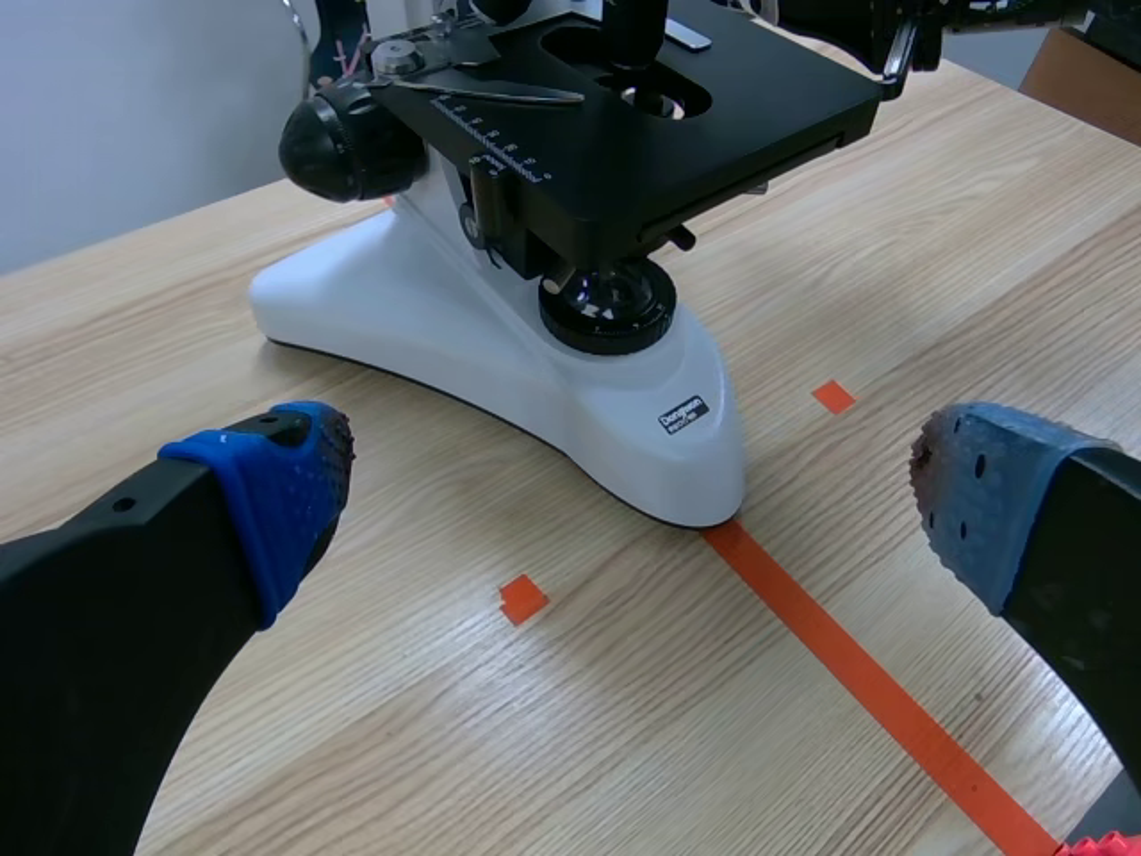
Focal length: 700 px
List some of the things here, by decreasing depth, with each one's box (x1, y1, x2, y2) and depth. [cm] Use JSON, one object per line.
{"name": "cardboard box", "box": [1020, 30, 1141, 144], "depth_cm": 75.4}
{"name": "orange tape", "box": [813, 380, 856, 416], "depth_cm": 40.6}
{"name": "orange tape", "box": [501, 574, 549, 626], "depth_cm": 32.5}
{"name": "orange tape", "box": [704, 521, 1059, 856], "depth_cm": 27.8}

